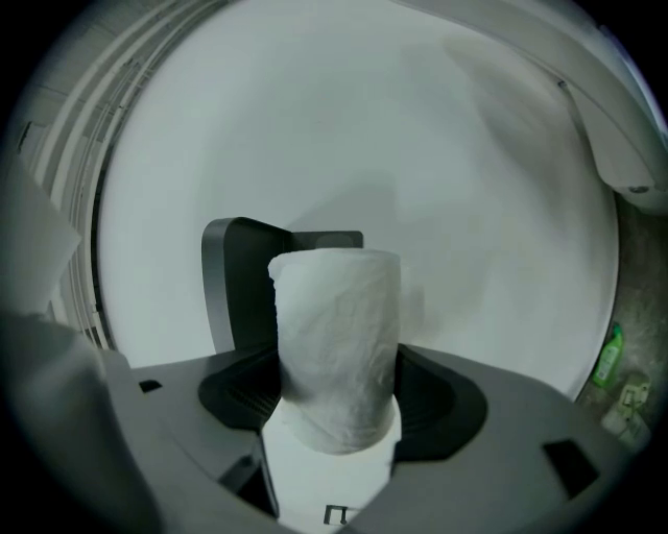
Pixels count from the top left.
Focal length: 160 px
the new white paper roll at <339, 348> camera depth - 6.6 cm
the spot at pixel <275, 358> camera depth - 7.1 cm
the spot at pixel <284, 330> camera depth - 7.1 cm
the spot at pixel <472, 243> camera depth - 15.5 cm
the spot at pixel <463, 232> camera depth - 15.6 cm
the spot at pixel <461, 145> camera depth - 14.4 cm
